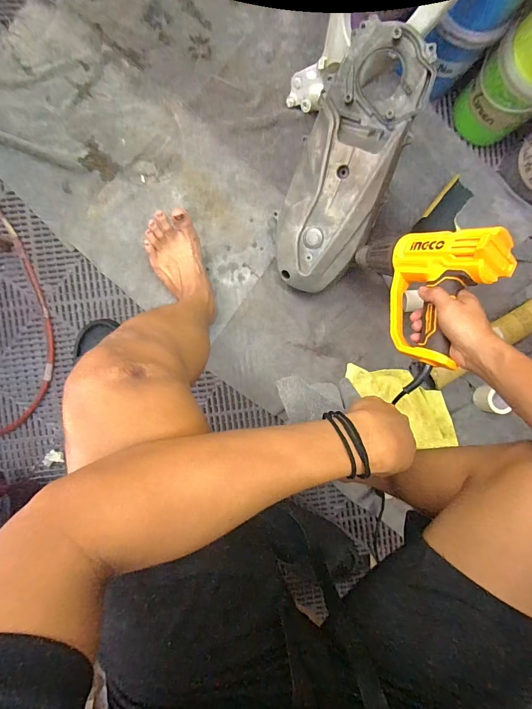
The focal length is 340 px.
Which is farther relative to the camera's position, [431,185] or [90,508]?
[431,185]

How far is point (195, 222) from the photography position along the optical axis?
2.367ft

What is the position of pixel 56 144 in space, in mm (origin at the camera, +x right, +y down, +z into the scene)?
(-429, -430, 695)

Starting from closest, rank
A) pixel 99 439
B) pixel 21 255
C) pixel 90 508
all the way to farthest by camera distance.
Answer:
1. pixel 90 508
2. pixel 99 439
3. pixel 21 255

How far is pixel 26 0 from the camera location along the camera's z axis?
2.221 ft

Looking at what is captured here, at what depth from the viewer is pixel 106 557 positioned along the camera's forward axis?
0.20 meters

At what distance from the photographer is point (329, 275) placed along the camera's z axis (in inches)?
25.74

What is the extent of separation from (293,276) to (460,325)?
0.33 metres

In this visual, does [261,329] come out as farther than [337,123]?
Yes

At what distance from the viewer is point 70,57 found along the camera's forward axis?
695mm

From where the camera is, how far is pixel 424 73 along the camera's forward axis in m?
0.53

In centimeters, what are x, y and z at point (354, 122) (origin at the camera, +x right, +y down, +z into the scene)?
(15.2, -40.0, 58.4)

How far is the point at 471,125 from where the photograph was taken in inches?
29.54

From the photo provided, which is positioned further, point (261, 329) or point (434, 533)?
point (261, 329)

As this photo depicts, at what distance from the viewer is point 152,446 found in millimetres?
240

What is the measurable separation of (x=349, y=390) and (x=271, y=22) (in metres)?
0.78

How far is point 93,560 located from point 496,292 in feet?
3.01

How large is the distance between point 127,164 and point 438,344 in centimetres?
69.4

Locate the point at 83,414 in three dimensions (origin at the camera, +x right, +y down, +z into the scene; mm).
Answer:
(-136, 45, 253)

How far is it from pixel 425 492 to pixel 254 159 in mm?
708

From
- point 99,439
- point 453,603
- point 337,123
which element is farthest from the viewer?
point 337,123

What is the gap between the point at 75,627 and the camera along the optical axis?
6.49 inches

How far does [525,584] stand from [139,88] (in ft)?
3.25
